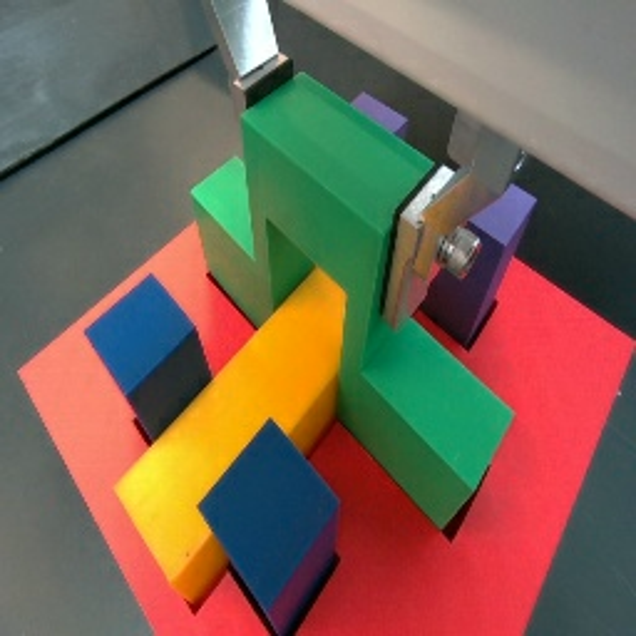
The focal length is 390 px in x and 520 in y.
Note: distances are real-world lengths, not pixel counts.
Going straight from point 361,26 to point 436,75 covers 1.9 cm.
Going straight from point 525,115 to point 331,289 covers 12.1 cm.
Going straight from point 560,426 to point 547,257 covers 13.6 cm.
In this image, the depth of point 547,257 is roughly 28.1 cm.
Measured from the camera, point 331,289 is 18.3 cm away.
